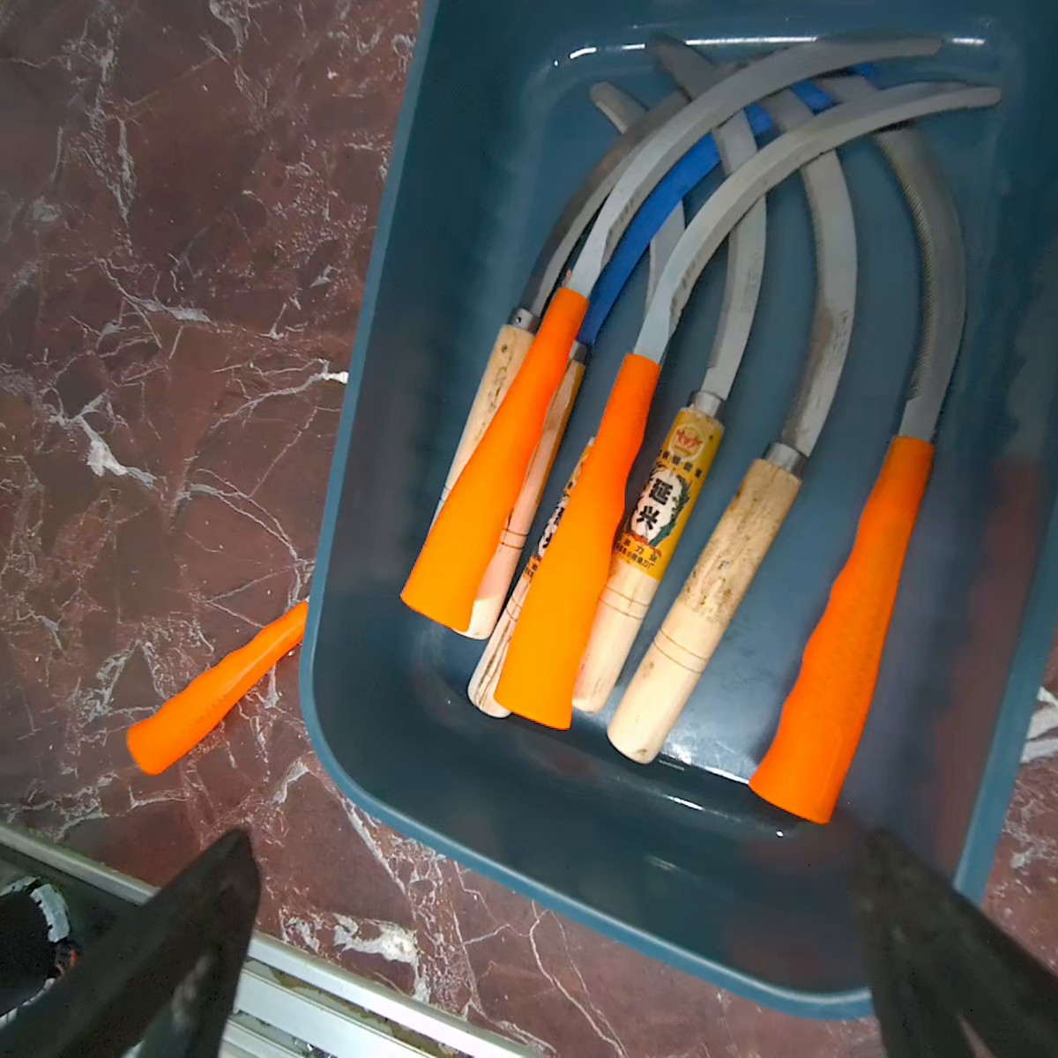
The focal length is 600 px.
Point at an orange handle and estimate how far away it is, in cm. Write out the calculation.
Location: (825, 711)
Opposite edges: (786, 810), (933, 453)
Size in the image = √((933 - 786)² + (810 - 453)²) = 386 px
Physical size ≈ 14.2 cm
Distance from the camera = focal length × physical size / size in the image = 600 × 14.2 / 386 = 22.1 cm
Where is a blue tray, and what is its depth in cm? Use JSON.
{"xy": [655, 850], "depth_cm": 24.0}
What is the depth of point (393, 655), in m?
0.288
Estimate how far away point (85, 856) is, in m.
0.396
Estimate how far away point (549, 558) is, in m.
0.245
